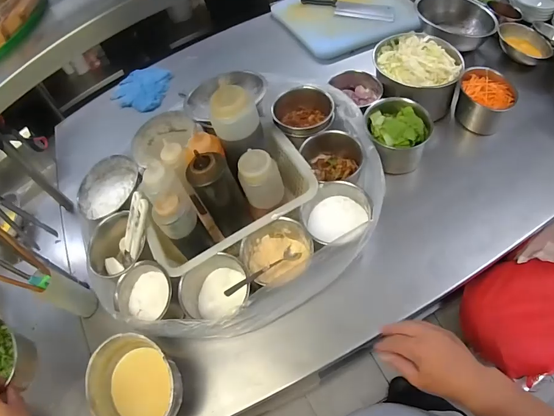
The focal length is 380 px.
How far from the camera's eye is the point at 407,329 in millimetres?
468

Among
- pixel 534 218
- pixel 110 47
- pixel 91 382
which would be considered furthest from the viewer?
pixel 110 47

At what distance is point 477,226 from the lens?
27.41 inches

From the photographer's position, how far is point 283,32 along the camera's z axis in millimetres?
1082

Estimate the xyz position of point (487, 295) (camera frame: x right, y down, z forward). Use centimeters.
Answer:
(60.8, 24.3, 94.5)

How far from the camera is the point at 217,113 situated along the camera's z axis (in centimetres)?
58.2

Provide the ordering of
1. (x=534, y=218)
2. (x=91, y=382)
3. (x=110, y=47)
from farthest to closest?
(x=110, y=47) → (x=534, y=218) → (x=91, y=382)

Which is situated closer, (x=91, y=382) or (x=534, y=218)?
(x=91, y=382)

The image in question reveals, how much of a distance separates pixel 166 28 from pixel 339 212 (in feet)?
6.111

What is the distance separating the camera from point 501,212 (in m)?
0.691

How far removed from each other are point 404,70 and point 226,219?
0.482 m

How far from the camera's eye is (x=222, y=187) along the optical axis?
2.010ft

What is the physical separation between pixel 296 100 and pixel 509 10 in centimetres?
80.8

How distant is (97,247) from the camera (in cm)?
73.4

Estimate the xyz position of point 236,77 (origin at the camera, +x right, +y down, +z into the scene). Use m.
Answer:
(-0.093, -0.289, 0.792)

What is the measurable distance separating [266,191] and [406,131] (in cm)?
27.9

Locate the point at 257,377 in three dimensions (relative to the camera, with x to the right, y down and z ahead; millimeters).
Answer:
(-38, 294, 609)

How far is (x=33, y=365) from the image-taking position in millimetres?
470

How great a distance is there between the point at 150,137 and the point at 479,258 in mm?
772

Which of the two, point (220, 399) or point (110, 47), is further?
point (110, 47)

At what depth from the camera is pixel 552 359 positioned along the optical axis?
2.626 ft

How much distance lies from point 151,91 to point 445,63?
30.68 inches
